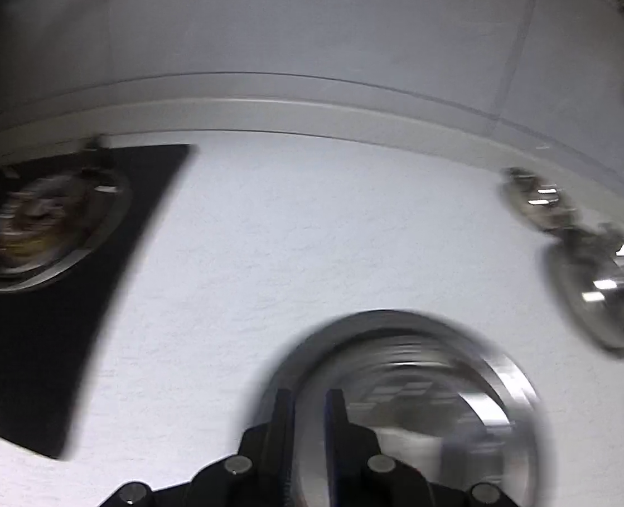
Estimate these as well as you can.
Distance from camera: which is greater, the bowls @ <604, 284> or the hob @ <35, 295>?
The bowls
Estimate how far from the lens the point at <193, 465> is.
160 mm
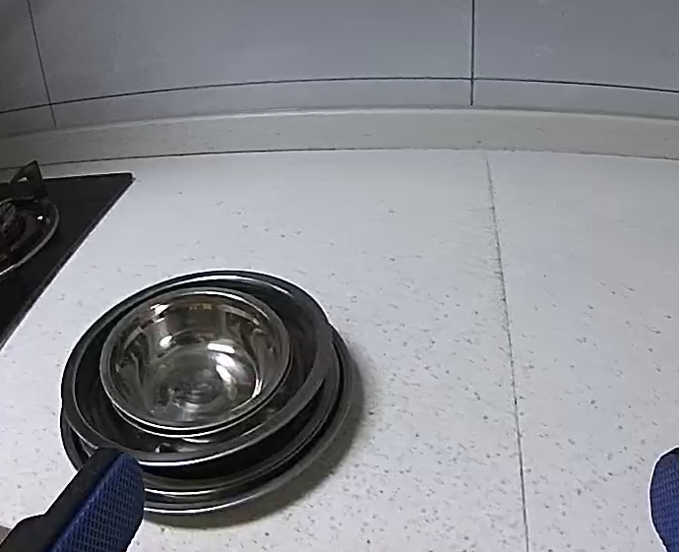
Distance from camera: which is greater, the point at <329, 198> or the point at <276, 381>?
The point at <329, 198>
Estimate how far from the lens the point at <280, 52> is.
683 mm
